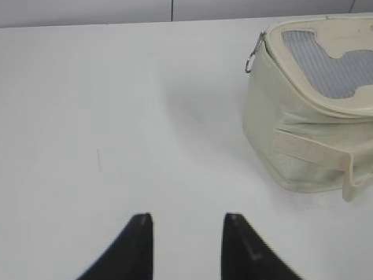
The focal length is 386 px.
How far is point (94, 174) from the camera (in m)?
0.468
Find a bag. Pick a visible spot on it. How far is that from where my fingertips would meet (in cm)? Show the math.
Where the fingertips would meet: pixel (187, 248), depth ≈ 12.0 cm
Bag: pixel (320, 148), depth ≈ 39.0 cm
Forward = object depth - fingertip depth = 39.0 - 12.0 = 27.0 cm
Right of the fingertips ≈ 14.0 cm
Down from the fingertips ≈ -2.1 cm
Distance = sqrt(forward^2 + right^2 + down^2) = sqrt(27.0^2 + 14.0^2 + (-2.1)^2) = 30.5 cm
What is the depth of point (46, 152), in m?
0.492
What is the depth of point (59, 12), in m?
0.695
